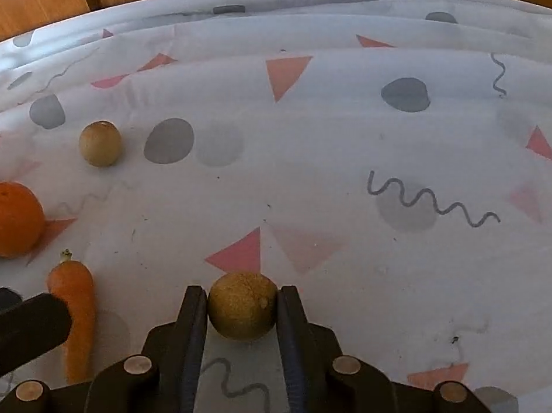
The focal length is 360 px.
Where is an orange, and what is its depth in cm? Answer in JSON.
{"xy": [6, 213], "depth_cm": 14.6}
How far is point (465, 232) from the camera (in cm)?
13.5
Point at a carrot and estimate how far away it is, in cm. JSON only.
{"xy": [71, 284], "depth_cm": 13.1}
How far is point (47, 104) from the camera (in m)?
0.22
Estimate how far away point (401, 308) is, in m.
0.12
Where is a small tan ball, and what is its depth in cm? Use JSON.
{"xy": [240, 297], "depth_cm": 11.3}
